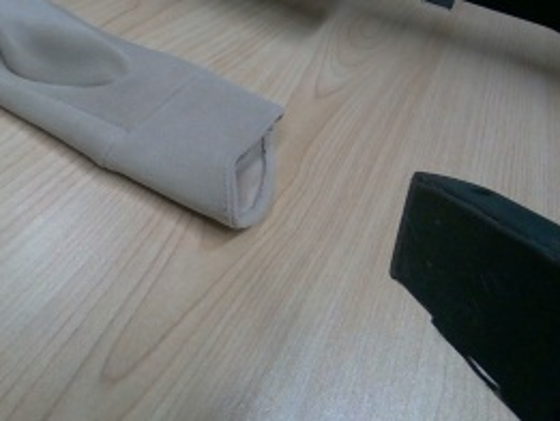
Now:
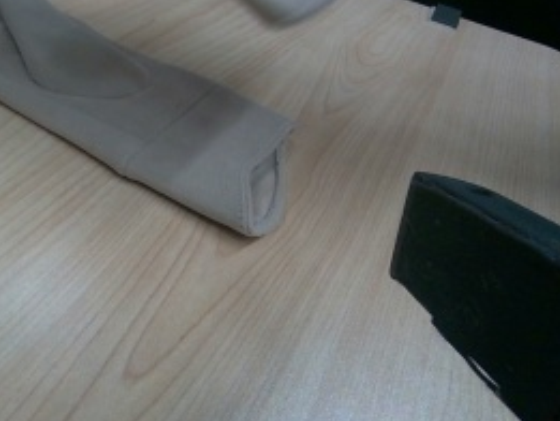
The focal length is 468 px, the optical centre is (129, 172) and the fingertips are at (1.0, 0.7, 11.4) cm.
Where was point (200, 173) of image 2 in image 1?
[183, 162]
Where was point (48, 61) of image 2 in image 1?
[26, 48]
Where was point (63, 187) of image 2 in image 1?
[39, 181]
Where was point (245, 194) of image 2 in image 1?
[230, 184]
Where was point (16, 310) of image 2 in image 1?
out of view
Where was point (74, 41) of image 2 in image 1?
[53, 27]
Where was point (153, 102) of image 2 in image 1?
[135, 88]
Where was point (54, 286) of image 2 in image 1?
[28, 285]
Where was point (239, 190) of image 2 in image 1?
[224, 179]
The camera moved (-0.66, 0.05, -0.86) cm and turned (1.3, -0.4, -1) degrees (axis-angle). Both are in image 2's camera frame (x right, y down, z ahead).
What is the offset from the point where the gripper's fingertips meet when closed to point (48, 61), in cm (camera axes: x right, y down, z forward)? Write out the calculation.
Same point in image 1: (26, 48)
Lens distortion: small
With the camera's turn undone = (26, 48) rotated by (-1.3, 0.4, 1) degrees = (32, 58)
Parallax in x = 32 - 48 = -16 px
Pixels from centre = 32 - 129 = -97 px
Depth = (focal length * move right - pixels from centre * move ahead) / parallax = (468 * (-0.66) - (-97) * (-0.86)) / (-16) = (-308.88 - 83.42) / (-16) = -392.3 / (-16) = 24.5 cm
Right of the camera = (x - centre x) * depth / focal length = (48 - 129) * 24.5 / 468 = -4.2 cm
Down from the camera = (y - centre y) * depth / focal length = (61 - 172) * 24.5 / 468 = -5.8 cm
Offset = (right, down, depth) - fingertips = (-4.2, -5.8, 24.5) - (1.0, 0.7, 11.4) = (-5.2, -6.5, 13.1) cm
Would the fingertips close on that exact spot? no
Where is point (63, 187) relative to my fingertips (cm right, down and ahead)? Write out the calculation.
Same point in image 1: (39, 181)
Lens distortion: small
With the camera's turn undone = (39, 181) rotated by (-1.3, 0.4, 1) degrees = (42, 190)
Parallax in x = 42 - 63 = -21 px
Pixels from centre = 42 - 129 = -87 px
Depth = (focal length * move right - pixels from centre * move ahead) / parallax = (468 * (-0.66) - (-87) * (-0.86)) / (-21) = (-308.88 - 74.82) / (-21) = -383.7 / (-21) = 18.3 cm
Right of the camera = (x - centre x) * depth / focal length = (63 - 129) * 18.3 / 468 = -2.6 cm
Down from the camera = (y - centre y) * depth / focal length = (187 - 172) * 18.3 / 468 = 0.6 cm
Offset = (right, down, depth) - fingertips = (-2.6, 0.6, 18.3) - (1.0, 0.7, 11.4) = (-3.6, -0.1, 6.9) cm
Would the fingertips close on that exact spot? no
